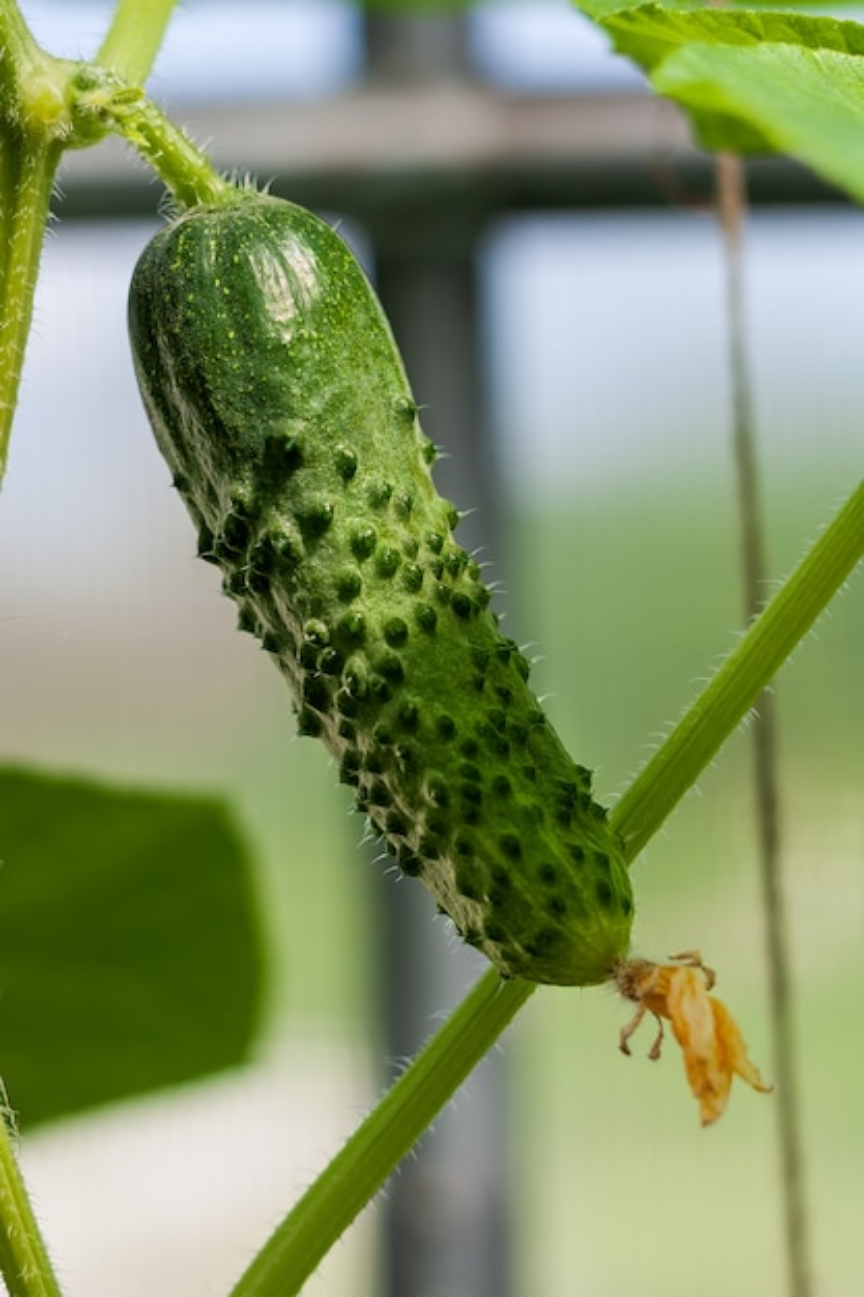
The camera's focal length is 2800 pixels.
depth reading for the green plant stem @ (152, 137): 33.9 cm
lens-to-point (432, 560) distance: 33.9 cm
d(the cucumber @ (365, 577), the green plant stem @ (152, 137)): 6.0 cm
